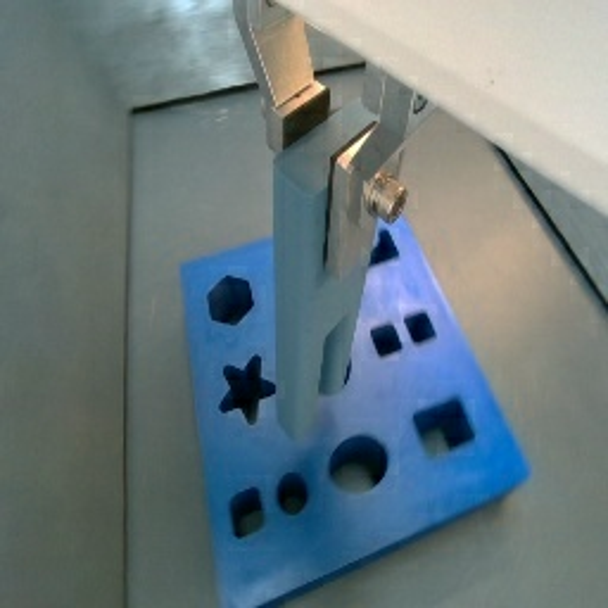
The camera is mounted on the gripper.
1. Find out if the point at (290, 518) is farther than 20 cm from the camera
yes
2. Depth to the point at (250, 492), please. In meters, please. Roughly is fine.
0.27
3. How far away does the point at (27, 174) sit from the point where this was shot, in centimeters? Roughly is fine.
36
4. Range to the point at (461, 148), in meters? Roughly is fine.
0.51
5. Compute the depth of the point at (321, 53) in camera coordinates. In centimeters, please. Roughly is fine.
58
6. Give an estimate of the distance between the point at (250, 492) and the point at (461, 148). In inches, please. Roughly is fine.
18
